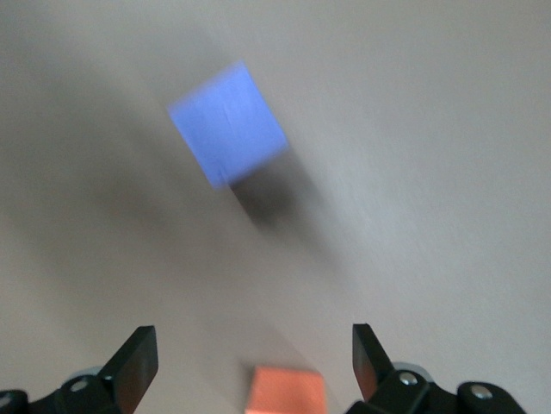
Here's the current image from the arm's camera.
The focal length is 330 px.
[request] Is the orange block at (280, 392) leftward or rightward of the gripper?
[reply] I'm going with right.
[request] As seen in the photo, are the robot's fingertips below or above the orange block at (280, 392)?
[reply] The robot's fingertips appear above the orange block at (280, 392) in the photo.
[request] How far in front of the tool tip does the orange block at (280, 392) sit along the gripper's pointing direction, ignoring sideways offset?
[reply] About 9.4 cm, forward only.
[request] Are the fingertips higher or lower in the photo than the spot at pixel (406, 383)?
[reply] The fingertips are higher in the photo.
